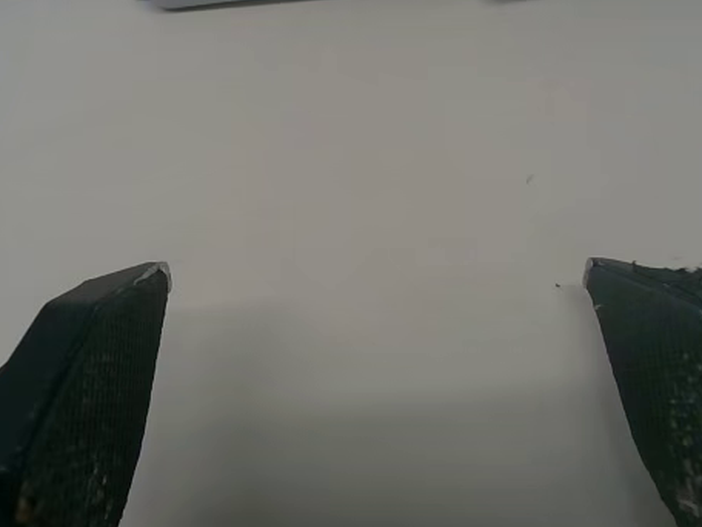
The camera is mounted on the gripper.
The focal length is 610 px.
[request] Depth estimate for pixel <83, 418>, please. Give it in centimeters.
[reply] 6.8 centimeters
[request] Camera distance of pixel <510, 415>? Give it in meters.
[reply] 0.099 meters
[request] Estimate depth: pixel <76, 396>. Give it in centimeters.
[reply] 6.6 centimeters
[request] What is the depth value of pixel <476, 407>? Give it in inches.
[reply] 4.0 inches
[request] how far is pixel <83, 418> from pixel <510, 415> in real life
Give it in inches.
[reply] 2.5 inches
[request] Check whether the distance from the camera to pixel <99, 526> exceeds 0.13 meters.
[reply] no
